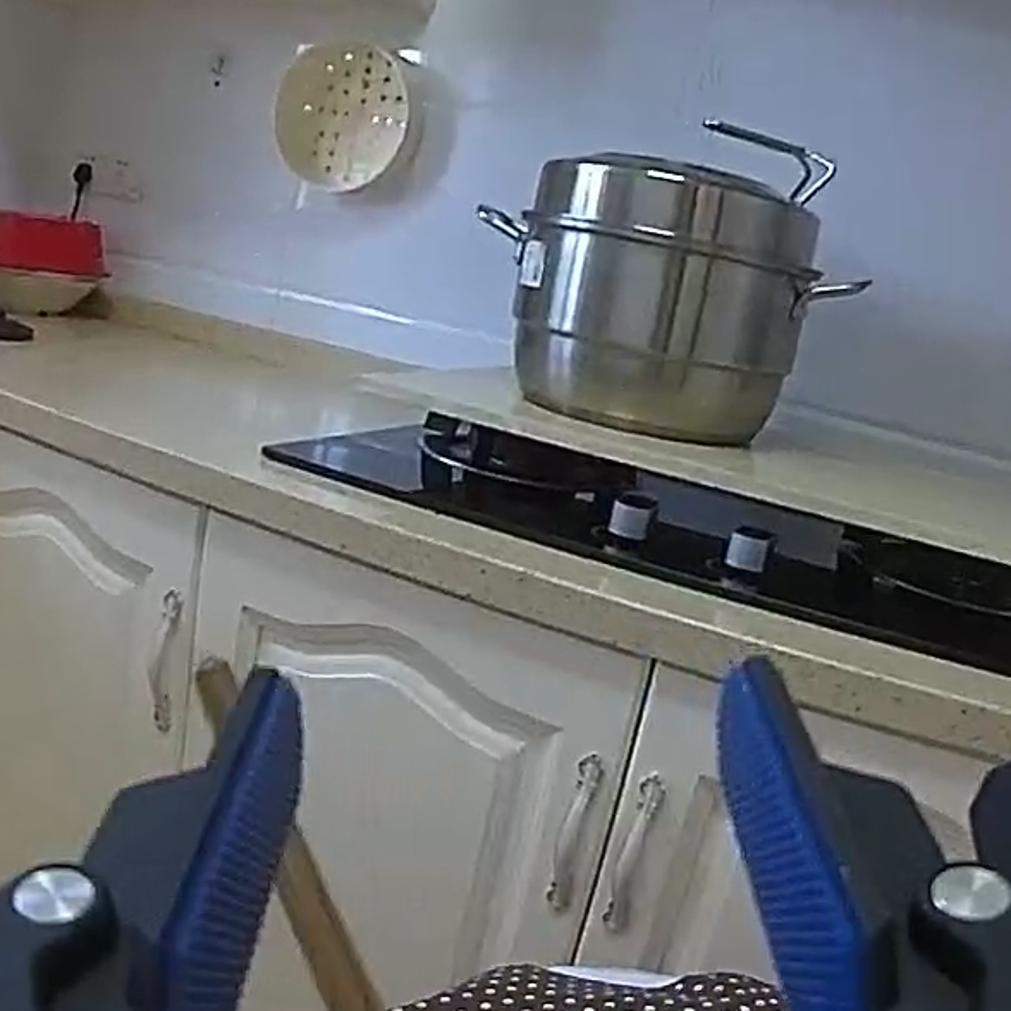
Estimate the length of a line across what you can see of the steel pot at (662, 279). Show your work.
Actual span ≈ 28.7 cm
Opposite edges: (515, 335), (813, 260)
Span in the image = sqrt((813 - 515)^2 + (335 - 260)^2) = 307 px
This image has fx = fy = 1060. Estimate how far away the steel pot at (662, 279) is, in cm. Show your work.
Distance from the camera = focal length * actual span / span in the image = 1060 * 28.7 / 307 = 99.1 cm
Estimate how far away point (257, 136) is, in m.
1.54
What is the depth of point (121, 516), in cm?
92.8
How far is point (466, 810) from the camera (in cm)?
79.5
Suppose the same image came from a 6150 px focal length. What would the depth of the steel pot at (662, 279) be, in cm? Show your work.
Distance from the camera = focal length * actual span / span in the image = 6150 * 28.7 / 307 = 574.9 cm
